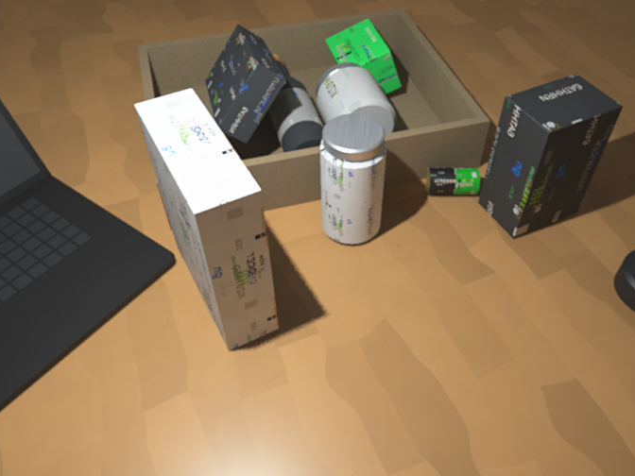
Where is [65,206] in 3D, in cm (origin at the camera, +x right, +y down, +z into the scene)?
(-29.9, -3.8, 71.2)

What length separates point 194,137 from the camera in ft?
1.648

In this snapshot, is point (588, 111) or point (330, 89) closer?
point (588, 111)

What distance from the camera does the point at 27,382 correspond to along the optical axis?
0.560 meters

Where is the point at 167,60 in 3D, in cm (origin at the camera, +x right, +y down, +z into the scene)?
(-21.5, -25.5, 85.5)

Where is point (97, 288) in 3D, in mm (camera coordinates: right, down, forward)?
(-231, 53, 627)

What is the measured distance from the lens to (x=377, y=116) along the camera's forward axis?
28.95 inches

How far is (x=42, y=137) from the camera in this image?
0.822m

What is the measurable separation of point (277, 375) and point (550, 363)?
0.879 feet

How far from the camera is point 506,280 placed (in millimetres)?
636

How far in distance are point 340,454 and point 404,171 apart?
0.362 m

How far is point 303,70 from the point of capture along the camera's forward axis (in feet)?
3.022

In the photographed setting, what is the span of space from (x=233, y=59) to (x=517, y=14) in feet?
1.899

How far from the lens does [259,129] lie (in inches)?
32.30

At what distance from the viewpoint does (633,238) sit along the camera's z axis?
2.211ft

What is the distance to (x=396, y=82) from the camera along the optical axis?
83.6cm

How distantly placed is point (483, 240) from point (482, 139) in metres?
0.137

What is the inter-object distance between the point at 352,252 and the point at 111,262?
26.6cm

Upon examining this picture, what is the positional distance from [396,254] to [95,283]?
0.328 m
